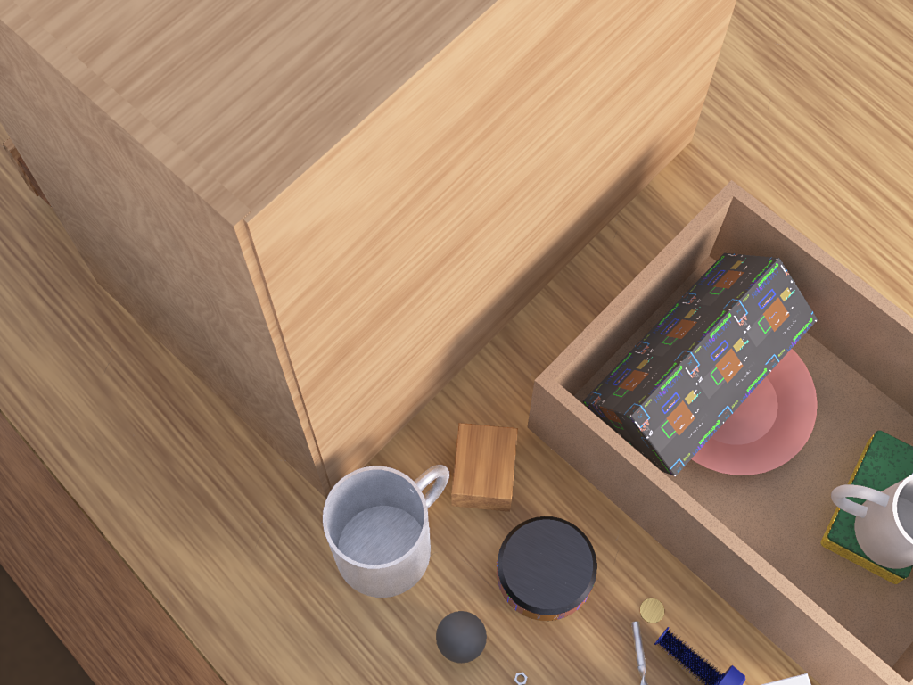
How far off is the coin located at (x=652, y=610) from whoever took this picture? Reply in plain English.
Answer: The distance between the lens and the coin located at (x=652, y=610) is 1105 mm.
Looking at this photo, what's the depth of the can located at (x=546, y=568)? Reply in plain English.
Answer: The picture puts the can located at (x=546, y=568) at a depth of 1086 mm.
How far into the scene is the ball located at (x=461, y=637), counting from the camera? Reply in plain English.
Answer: The camera is separated from the ball located at (x=461, y=637) by 1056 mm.
